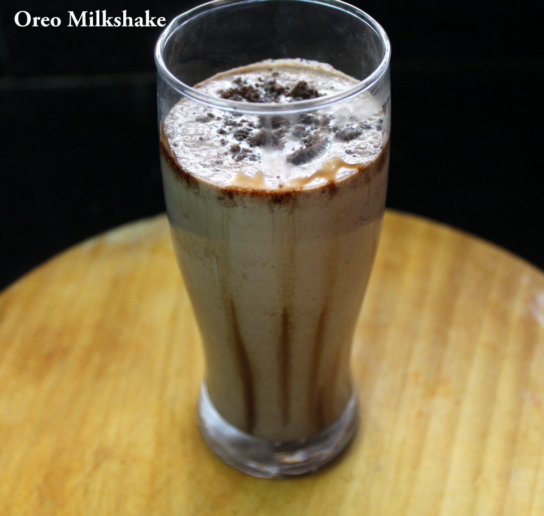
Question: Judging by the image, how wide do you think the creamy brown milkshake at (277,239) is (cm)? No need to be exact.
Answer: 7 cm

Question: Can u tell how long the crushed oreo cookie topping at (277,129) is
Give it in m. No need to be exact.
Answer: 0.07 m

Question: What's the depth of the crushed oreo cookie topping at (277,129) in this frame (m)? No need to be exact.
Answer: 0.38 m

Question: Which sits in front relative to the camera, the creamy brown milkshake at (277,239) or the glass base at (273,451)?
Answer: the creamy brown milkshake

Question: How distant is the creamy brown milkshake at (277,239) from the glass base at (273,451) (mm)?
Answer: 109 mm

